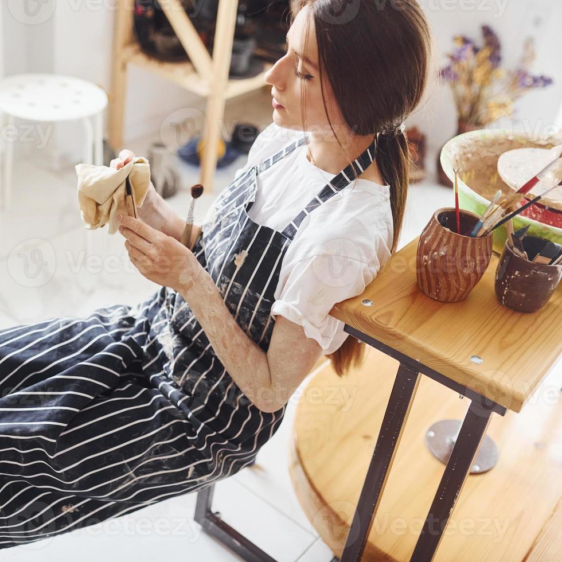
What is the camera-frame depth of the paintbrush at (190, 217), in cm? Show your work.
Opposite edges: (198, 183), (185, 246)
Physical size parallel to the image plane ≈ 11.3 cm
Apparent size = √((198 - 185)² + (246 - 183)²) = 64 px
Focal length ≈ 770 px
Depth = focal length · physical size / apparent size = 770 · 11.3 / 64 = 136.0 cm
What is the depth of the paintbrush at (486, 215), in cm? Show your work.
Opposite edges: (501, 190), (471, 237)
Physical size parallel to the image plane ≈ 7.6 cm
Apparent size = √((501 - 471)² + (237 - 190)²) = 56 px
Depth = focal length · physical size / apparent size = 770 · 7.6 / 56 = 104.5 cm
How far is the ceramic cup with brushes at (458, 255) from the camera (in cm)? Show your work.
Opposite edges: (452, 208), (452, 303)
Physical size parallel to the image plane ≈ 13.3 cm
Apparent size = 303 - 208 = 95 px
Depth = focal length · physical size / apparent size = 770 · 13.3 / 95 = 107.8 cm
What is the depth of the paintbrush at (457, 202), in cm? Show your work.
Opposite edges: (455, 170), (458, 234)
Physical size parallel to the image plane ≈ 9.2 cm
Apparent size = √((458 - 455)² + (234 - 170)²) = 64 px
Depth = focal length · physical size / apparent size = 770 · 9.2 / 64 = 110.7 cm
